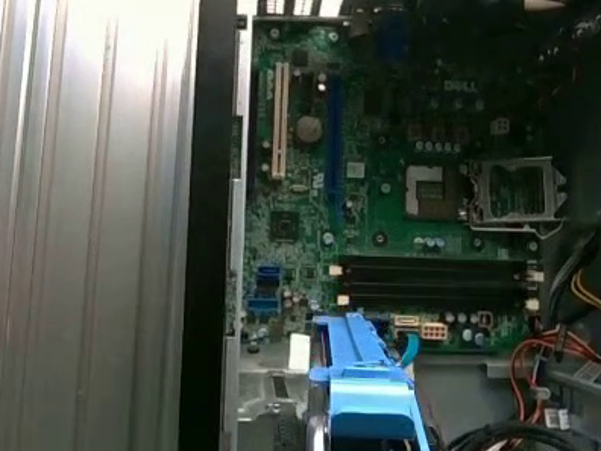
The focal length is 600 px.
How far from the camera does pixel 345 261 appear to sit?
0.44 metres

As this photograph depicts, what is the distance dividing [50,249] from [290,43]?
23.9 centimetres

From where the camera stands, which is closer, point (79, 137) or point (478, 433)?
point (478, 433)

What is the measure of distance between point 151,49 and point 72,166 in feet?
0.36

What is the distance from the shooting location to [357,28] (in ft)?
1.46

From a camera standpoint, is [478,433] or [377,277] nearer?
[478,433]

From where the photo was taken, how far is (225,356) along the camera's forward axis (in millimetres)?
285

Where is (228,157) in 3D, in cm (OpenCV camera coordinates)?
(-3.4, -3.3, 28.8)

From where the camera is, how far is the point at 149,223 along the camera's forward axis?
456mm

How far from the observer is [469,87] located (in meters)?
0.46

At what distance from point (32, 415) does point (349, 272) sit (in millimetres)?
255

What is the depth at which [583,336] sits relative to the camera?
462 millimetres

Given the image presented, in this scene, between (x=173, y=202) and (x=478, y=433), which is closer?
(x=478, y=433)

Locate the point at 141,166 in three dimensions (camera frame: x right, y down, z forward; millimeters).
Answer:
(-121, -45, 459)

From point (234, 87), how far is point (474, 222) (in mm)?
237

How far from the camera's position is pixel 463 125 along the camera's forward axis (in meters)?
0.46

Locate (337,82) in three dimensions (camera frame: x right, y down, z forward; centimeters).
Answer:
(2.8, -10.8, 45.3)

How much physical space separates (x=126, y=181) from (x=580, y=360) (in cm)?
35.4

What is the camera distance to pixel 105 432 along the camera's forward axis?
44.3 cm

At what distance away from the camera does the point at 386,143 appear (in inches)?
17.96

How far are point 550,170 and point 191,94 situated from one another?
274 mm
